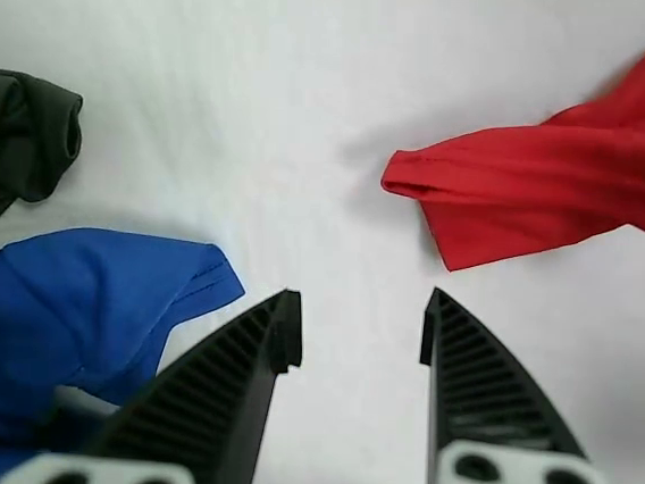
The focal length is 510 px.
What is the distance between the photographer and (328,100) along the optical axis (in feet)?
0.684

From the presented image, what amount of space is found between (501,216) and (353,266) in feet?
0.218

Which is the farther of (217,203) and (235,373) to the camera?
(217,203)

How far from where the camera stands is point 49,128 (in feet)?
0.633

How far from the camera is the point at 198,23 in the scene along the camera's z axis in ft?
0.664

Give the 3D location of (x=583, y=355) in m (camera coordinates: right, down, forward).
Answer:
(0.119, 0.052, 0.236)

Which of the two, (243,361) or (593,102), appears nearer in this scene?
(243,361)

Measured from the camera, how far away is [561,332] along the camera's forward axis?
233mm

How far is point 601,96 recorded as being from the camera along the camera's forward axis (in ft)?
0.669

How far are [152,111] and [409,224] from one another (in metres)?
0.118

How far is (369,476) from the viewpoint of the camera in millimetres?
260

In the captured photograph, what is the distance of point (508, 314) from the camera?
0.760 feet

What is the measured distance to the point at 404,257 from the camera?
8.91 inches

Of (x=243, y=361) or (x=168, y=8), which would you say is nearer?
(x=243, y=361)

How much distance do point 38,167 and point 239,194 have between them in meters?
0.080

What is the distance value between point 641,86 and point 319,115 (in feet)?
0.416

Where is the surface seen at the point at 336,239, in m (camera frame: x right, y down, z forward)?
(0.006, -0.001, 0.225)

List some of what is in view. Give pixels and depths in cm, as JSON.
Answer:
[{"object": "dark shirt", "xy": [11, 136], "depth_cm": 19.9}, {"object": "blue shirt", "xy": [74, 302], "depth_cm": 20.6}]
